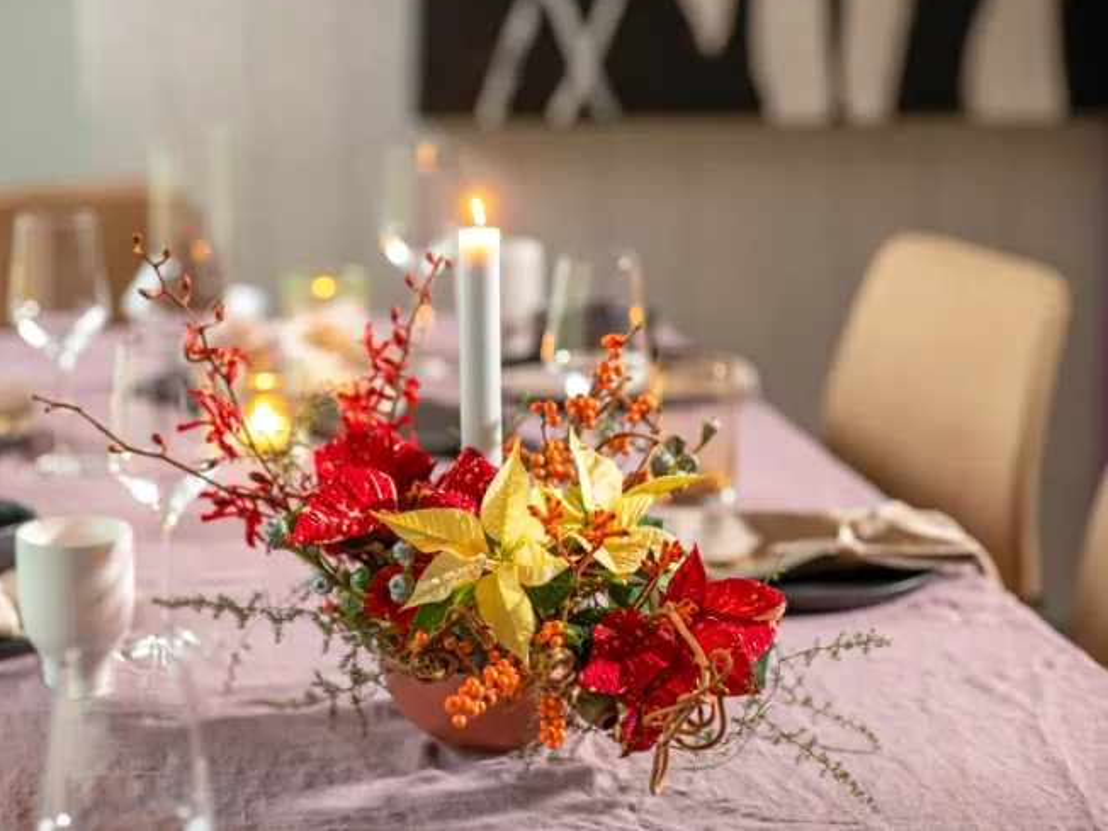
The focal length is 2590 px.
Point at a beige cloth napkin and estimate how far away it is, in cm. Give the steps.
Position in the image: (828, 539)
Edges: (675, 529), (984, 549)
Size in the image = √((984 - 675)² + (549 - 529)²) = 310 px
Physical size ≈ 23.7 cm
Depth = focal length · physical size / size in the image = 2590 · 23.7 / 310 = 198.0 cm
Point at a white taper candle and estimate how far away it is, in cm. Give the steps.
Position in the image: (481, 333)
Edges: (478, 197), (488, 459)
Size in the image = √((488 - 478)² + (459 - 197)²) = 262 px
Physical size ≈ 16.2 cm
Depth = focal length · physical size / size in the image = 2590 · 16.2 / 262 = 160.1 cm
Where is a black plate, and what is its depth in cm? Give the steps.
Position in the image: (848, 588)
Edges: (774, 587), (935, 576)
Size in the image = √((935 - 774)² + (587 - 576)²) = 161 px
Physical size ≈ 11.9 cm
Depth = focal length · physical size / size in the image = 2590 · 11.9 / 161 = 191.4 cm
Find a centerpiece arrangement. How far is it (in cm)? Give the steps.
Position in the image: (502, 556)
Edges: (53, 407), (869, 740)
Size in the image = √((869 - 53)² + (740 - 407)²) = 881 px
Physical size ≈ 52.5 cm
Depth = focal length · physical size / size in the image = 2590 · 52.5 / 881 = 154.3 cm
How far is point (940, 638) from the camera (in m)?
1.851
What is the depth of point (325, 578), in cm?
157.4
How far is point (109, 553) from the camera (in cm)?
172.1
